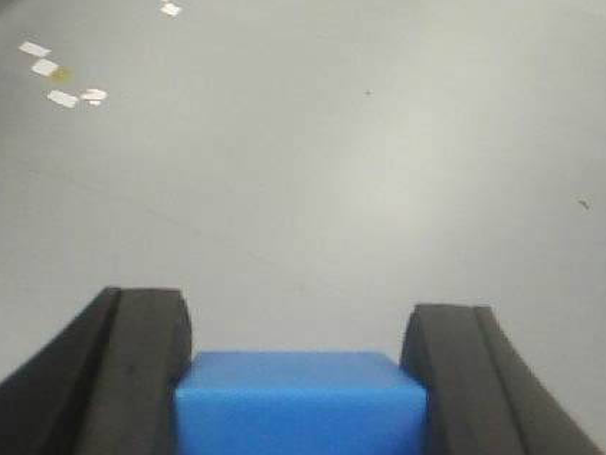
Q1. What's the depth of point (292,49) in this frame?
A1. around 2.10m

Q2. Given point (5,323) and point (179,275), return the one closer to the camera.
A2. point (5,323)

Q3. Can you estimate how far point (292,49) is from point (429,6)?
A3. around 0.79m

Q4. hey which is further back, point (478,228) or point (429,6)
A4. point (429,6)

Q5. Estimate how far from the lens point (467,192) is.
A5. around 1.87m

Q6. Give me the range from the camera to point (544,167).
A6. around 2.07m

